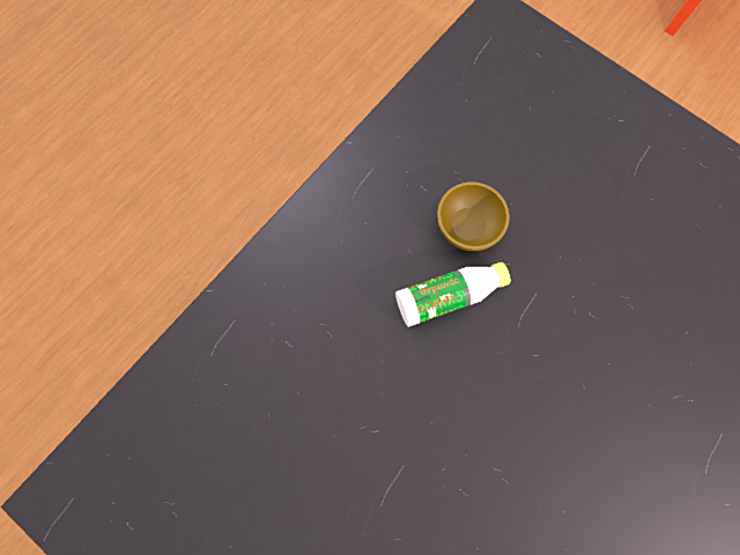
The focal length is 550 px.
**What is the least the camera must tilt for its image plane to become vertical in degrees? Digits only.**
75

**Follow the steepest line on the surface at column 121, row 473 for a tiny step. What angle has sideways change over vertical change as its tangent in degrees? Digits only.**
90

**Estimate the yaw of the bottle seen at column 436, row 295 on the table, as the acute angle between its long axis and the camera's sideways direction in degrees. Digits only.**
20

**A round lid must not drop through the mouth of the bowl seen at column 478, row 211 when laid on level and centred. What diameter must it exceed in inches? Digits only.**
3.4

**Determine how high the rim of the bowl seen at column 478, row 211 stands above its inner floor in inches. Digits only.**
1.3

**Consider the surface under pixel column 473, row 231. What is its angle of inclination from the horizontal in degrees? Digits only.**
1

